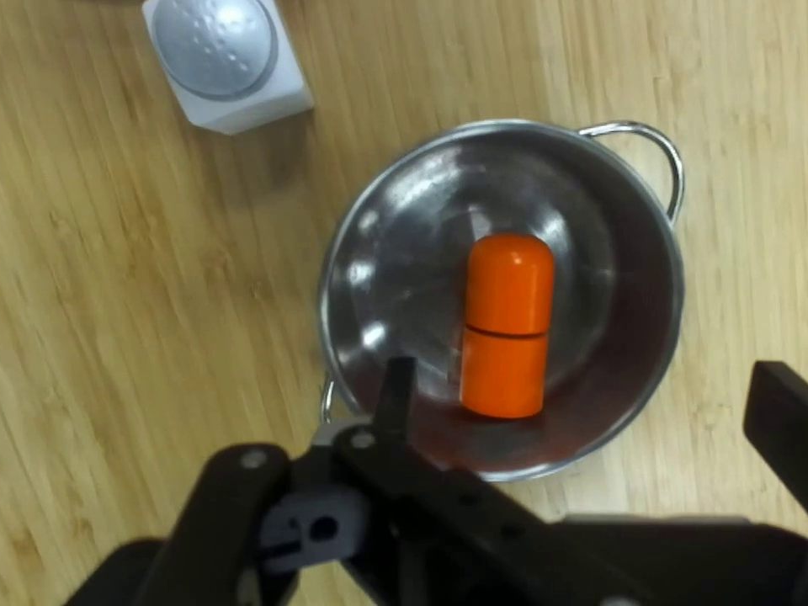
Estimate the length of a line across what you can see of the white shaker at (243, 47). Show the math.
Actual span ≈ 3.4 cm
Endpoints: (168, 77), (285, 32)
Span in pixels = sqrt((285 - 168)^2 + (77 - 32)^2) = 125 px
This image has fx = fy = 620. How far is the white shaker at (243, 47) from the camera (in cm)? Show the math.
Depth = focal length * actual span / span in pixels = 620 * 3.4 / 125 = 16.9 cm
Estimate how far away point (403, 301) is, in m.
0.248
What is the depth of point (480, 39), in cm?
23.4
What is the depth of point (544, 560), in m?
0.077
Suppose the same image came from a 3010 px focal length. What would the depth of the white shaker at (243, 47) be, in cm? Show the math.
Depth = focal length * actual span / span in pixels = 3010 * 3.4 / 125 = 81.9 cm
